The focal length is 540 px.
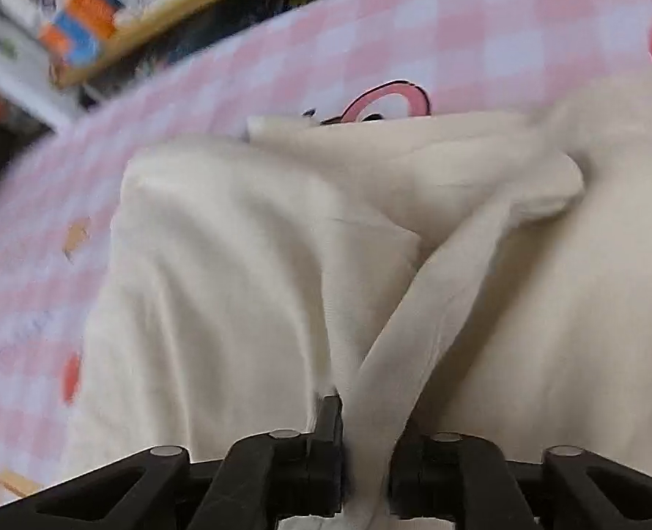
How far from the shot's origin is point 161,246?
197 millimetres

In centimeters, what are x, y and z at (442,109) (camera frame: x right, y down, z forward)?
(4.7, -6.4, 21.7)

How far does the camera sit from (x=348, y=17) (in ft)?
0.96

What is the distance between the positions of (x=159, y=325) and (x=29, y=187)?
0.46m

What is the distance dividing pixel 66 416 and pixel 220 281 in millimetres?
181

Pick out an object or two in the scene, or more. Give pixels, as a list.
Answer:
- garment [401,262]
- cloth [598,307]

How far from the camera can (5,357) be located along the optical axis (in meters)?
0.38

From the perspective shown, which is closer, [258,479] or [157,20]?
[258,479]

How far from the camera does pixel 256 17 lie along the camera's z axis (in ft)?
1.28

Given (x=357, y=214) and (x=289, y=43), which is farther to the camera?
(x=289, y=43)

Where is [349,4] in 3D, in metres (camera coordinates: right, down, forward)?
(0.012, -0.155, 0.301)

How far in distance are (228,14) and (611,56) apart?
0.32 metres

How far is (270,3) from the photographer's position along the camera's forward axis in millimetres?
381

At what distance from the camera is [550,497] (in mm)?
76

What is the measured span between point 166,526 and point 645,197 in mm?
130

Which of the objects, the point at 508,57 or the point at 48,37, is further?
the point at 48,37

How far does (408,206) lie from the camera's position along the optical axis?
16.5 centimetres

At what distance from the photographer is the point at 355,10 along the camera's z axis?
0.29 m
